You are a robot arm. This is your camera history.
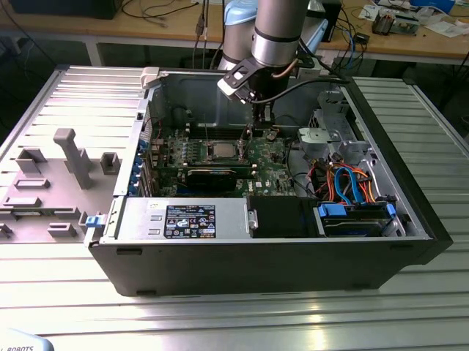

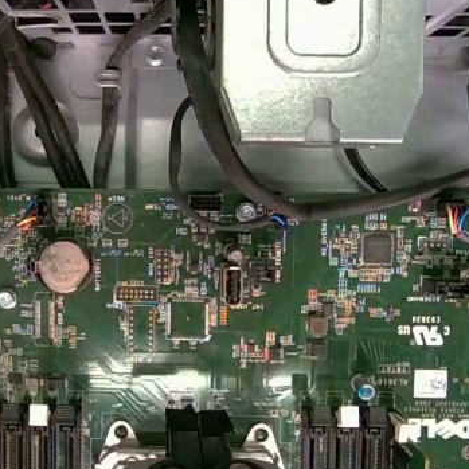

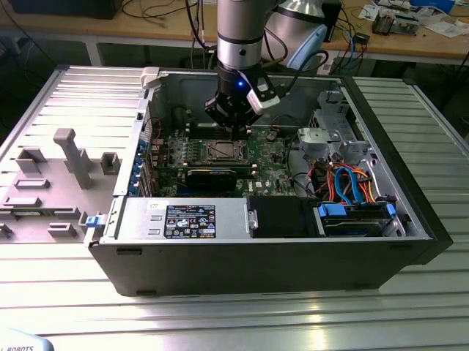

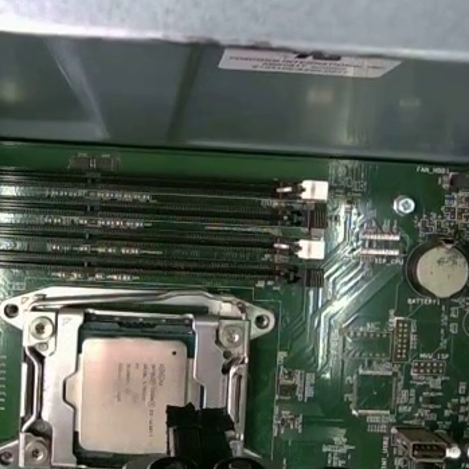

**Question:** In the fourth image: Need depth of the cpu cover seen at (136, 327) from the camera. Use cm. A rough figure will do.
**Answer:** About 20 centimeters.

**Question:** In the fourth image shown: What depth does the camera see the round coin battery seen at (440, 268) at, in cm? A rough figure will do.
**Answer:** About 20 centimeters.

